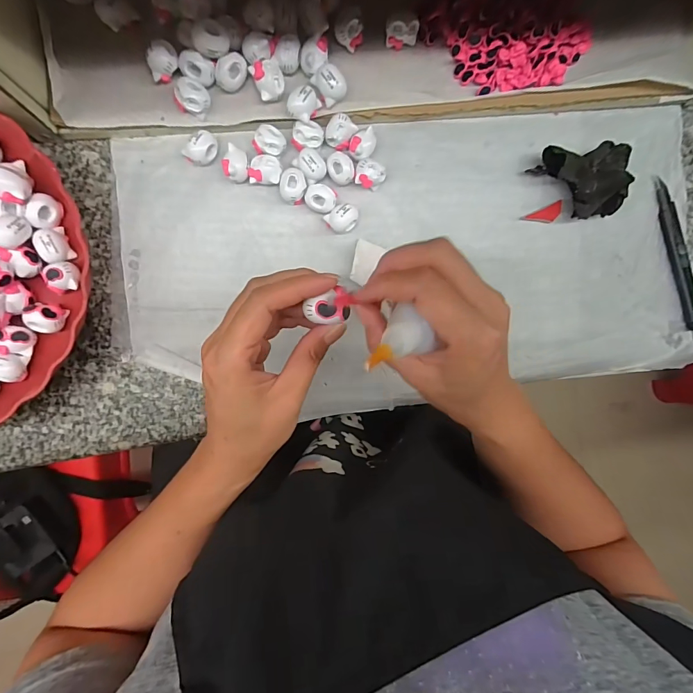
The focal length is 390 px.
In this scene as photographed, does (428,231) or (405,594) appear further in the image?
(428,231)

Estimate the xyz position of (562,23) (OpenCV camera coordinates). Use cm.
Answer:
(17.4, -26.1, 31.3)

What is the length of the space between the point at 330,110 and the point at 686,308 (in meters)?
0.377

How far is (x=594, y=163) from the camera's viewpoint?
336mm

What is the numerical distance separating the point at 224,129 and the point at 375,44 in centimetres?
14.0

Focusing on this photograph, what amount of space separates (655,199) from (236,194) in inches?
15.25

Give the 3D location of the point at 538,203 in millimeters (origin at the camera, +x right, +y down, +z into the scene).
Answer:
(175, -130, 352)

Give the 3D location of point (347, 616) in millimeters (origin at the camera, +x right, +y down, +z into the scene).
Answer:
(0, 119, 170)

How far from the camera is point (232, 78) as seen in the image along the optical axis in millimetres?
286

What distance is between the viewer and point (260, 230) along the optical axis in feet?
1.055

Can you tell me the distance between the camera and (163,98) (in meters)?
0.292

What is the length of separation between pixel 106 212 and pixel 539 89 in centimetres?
37.3

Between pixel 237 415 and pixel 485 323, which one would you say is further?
pixel 237 415

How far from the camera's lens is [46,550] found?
20.64 inches

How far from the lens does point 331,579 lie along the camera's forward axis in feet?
0.596

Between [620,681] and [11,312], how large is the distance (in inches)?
16.39

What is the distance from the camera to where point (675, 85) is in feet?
1.111

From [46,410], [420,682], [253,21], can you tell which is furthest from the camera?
[46,410]

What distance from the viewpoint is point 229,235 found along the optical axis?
318 millimetres

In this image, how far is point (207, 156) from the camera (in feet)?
0.994

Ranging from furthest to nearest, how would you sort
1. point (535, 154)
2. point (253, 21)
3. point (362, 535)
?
point (535, 154) → point (253, 21) → point (362, 535)

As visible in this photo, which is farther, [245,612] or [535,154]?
[535,154]

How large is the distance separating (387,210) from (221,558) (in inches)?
11.14
